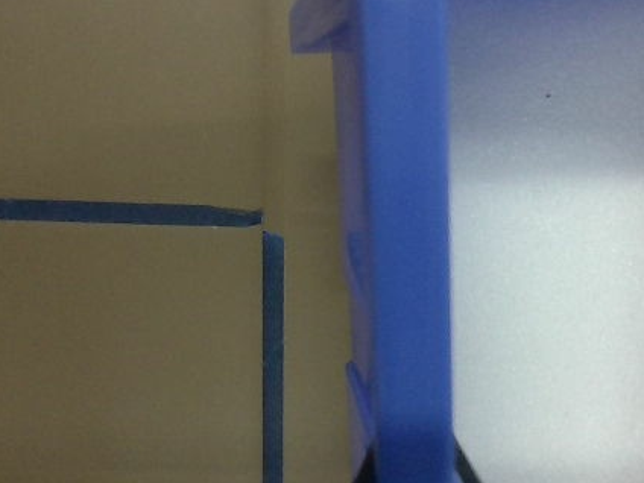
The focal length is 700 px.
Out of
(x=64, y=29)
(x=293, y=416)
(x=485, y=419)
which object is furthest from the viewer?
(x=293, y=416)

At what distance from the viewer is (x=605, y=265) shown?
226 mm

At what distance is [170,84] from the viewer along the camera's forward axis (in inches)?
12.60

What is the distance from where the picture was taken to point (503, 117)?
0.702ft

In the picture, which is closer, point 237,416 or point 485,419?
point 485,419

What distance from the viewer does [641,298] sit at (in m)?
0.229

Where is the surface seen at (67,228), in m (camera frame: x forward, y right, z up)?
(0.335, -0.118, 0.006)

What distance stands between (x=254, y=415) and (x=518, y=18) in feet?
0.755

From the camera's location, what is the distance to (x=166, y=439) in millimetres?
355

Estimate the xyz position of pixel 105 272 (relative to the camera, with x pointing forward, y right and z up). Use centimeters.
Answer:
(33.9, -10.2, -1.5)

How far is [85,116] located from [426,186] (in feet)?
0.857

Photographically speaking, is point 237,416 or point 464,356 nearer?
point 464,356

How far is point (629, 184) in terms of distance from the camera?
22.0 centimetres

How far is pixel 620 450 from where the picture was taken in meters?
0.240

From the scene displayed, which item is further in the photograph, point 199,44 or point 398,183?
point 199,44

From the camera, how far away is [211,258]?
13.29 inches

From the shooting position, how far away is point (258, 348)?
0.346m

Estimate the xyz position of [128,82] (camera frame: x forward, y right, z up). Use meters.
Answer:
(0.320, -0.087, 0.072)

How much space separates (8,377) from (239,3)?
0.683 ft

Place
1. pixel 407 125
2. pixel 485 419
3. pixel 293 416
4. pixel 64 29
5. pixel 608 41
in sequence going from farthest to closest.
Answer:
pixel 293 416, pixel 64 29, pixel 485 419, pixel 608 41, pixel 407 125

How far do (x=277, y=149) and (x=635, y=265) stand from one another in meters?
0.167

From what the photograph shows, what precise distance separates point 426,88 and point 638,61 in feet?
0.491

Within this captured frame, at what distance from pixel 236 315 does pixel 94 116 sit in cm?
11.3
